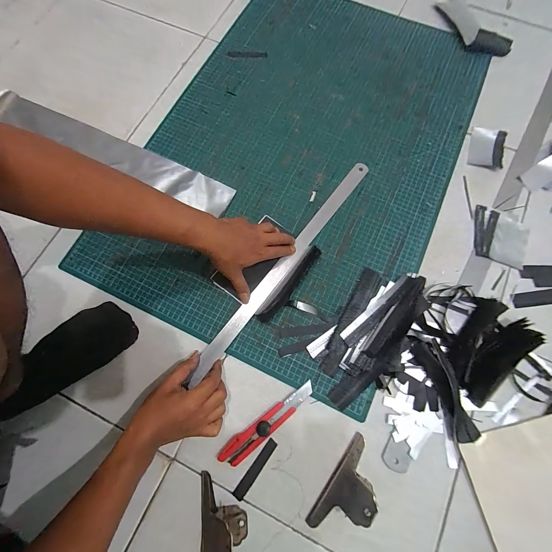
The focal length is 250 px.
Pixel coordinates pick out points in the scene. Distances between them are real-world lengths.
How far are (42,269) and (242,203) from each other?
39.2 cm

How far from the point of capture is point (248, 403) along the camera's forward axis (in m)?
0.413

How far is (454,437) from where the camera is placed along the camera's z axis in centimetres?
39.5

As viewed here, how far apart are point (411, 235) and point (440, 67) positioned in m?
0.444

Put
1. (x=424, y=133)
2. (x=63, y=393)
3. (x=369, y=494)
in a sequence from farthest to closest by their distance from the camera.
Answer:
(x=424, y=133) → (x=63, y=393) → (x=369, y=494)

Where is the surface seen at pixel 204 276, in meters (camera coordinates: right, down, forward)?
(-0.131, 0.002, 0.466)

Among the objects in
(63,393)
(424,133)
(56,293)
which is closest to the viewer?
(63,393)

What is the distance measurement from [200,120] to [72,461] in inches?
26.12

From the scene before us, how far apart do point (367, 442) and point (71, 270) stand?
58.9cm

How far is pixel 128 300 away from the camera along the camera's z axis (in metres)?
0.453

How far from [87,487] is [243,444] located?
0.193m

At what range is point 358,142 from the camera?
546 mm

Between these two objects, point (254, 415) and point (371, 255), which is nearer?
point (254, 415)

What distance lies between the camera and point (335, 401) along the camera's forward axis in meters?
0.412

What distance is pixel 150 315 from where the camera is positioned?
1.462ft

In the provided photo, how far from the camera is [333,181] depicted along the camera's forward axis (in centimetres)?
52.2

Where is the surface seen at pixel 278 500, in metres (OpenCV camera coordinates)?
(0.003, 0.334, 0.379)

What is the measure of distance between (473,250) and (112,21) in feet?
3.307

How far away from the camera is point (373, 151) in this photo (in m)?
0.540

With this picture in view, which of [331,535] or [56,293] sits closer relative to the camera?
[331,535]

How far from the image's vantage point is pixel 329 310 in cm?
45.0

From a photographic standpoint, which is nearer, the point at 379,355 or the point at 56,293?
the point at 379,355

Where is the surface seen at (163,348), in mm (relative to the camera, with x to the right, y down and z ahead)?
(-191, 123, 433)
